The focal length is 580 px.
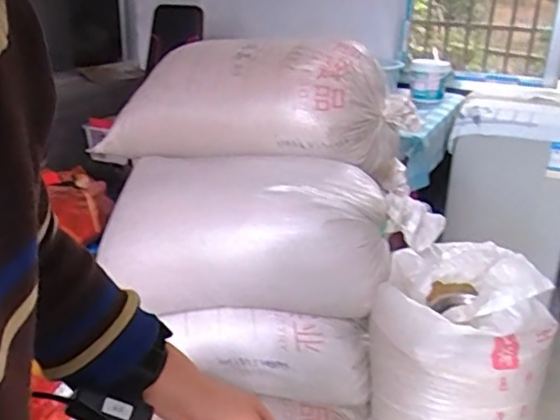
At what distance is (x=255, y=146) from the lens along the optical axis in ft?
4.66

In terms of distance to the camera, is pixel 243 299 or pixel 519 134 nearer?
pixel 243 299

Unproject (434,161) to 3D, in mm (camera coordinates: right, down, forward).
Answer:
(567, -178, 2133)

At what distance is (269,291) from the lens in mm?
1294

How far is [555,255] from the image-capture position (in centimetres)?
214.6

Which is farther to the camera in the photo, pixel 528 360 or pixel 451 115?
pixel 451 115

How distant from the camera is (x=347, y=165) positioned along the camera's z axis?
1.38 meters

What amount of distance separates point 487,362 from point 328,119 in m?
0.64

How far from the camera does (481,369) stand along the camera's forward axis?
1167mm

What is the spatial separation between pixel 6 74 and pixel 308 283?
1.02 meters

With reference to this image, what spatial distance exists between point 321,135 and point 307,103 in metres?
0.08

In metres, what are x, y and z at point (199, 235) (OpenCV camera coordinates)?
(-0.178, 0.057, 1.290)

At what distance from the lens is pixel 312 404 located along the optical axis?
1.37 metres

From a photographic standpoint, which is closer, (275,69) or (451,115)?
(275,69)

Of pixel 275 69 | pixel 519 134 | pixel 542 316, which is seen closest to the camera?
pixel 542 316

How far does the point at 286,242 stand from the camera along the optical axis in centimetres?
124.3

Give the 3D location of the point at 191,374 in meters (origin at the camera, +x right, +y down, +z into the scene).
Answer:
(-0.082, 0.153, 0.539)

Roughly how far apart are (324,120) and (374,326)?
1.610ft

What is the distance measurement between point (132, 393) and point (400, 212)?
0.94 metres

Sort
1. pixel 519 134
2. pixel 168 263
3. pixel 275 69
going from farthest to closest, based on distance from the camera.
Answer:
pixel 519 134 → pixel 275 69 → pixel 168 263

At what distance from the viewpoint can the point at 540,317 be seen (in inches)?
45.62

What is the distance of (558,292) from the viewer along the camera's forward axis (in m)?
2.12

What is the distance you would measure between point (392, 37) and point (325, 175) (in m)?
1.40
